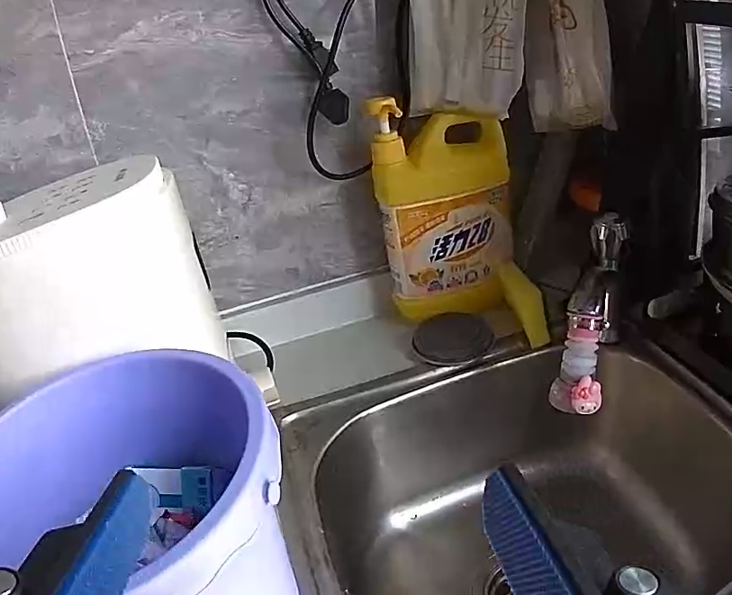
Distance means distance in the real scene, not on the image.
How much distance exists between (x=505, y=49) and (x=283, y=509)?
0.45 meters

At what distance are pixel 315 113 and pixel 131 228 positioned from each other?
0.850ft

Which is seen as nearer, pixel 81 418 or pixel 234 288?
pixel 81 418

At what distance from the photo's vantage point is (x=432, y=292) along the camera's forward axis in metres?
0.57

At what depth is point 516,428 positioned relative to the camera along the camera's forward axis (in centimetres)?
56.2

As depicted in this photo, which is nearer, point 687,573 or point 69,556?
point 69,556

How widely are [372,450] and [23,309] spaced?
329 millimetres

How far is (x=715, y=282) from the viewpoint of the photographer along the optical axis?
1.372 feet

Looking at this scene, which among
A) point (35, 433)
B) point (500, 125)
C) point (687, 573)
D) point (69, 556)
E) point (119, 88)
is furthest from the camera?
point (500, 125)

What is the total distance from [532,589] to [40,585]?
0.267ft

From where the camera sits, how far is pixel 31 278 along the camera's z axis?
0.989 feet

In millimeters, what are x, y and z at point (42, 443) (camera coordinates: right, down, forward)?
(-202, 91, 297)

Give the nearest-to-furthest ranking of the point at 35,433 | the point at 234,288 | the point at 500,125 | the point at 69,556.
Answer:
the point at 69,556, the point at 35,433, the point at 500,125, the point at 234,288

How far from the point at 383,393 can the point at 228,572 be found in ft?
1.02

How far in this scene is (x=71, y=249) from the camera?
30.8cm

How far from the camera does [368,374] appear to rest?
540 mm

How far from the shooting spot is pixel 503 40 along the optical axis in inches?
18.66

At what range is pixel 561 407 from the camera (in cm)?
41.6

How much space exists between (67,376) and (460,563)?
0.41 m

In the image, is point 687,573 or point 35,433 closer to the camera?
point 35,433

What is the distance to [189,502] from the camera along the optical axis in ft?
1.02

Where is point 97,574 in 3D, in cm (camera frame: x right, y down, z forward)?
(-4.5, 4.7, 7.8)

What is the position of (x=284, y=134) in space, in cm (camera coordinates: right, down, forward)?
(-8.1, -16.7, 54.5)
